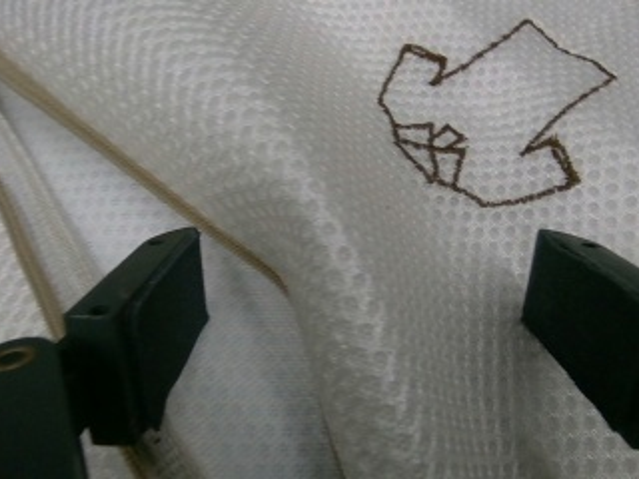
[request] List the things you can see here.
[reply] White mesh fabric, beige piping, a brown outlined design and dark gripper fingers.
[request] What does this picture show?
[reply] A close-up of white mesh fabric with beige trim and a brown stitched outline, seen between dark gripper fingers.
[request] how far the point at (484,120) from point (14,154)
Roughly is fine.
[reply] 5 in
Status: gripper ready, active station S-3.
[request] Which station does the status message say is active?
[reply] The active station is S-3.
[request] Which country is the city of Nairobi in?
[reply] Kenya.
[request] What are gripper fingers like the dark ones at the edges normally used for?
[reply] Grasping and holding objects.
